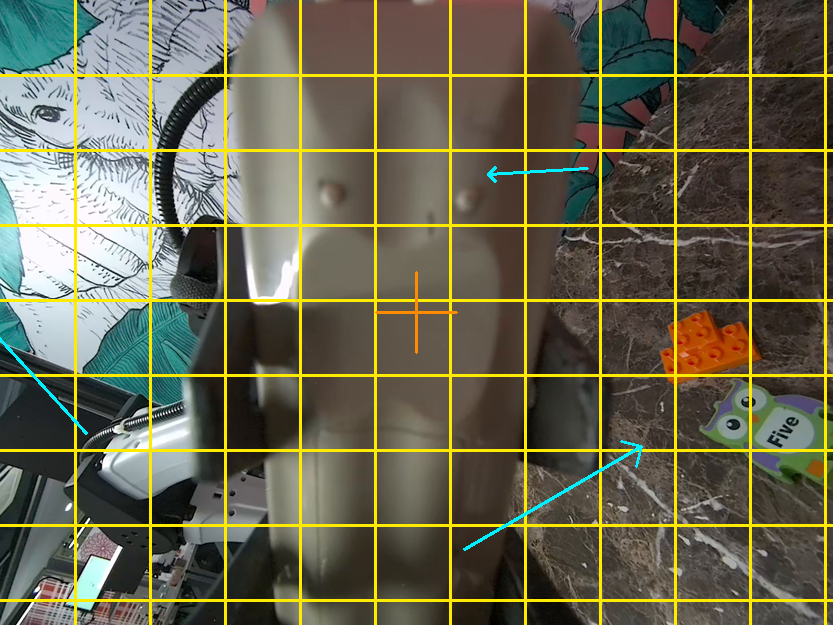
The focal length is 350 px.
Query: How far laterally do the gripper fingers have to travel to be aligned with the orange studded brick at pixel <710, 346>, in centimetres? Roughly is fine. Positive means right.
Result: 29
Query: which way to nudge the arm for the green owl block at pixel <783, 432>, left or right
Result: right
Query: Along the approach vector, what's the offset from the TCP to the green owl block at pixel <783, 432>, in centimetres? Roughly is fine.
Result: 12
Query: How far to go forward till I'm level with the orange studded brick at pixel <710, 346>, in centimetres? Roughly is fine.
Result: 20
